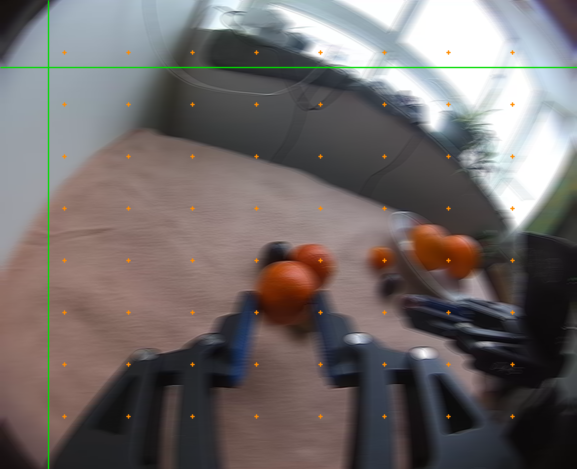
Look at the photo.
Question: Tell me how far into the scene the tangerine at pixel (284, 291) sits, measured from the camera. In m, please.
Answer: 0.112 m

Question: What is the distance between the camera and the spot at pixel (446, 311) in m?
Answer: 0.150 m

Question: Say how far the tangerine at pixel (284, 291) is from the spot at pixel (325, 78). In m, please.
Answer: 0.419 m

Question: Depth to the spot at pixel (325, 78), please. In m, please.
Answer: 0.343 m

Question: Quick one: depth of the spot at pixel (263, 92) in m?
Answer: 0.360 m

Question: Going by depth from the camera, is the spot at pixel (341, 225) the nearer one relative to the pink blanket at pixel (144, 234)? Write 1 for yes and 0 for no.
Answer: 0

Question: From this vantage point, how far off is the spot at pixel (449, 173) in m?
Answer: 0.506 m

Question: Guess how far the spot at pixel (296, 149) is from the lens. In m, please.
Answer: 0.448 m

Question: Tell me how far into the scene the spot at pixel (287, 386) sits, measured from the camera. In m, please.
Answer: 0.126 m

